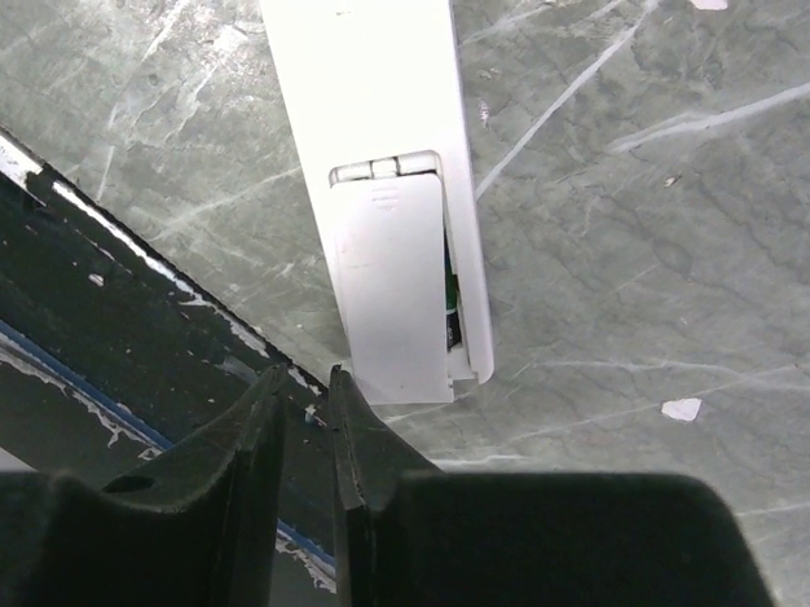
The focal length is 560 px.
1. By how much, and which way, is the small white fleck at (682, 410) off to the side of the gripper?
[A] 10.7 centimetres right
[B] 10.7 centimetres left
[A]
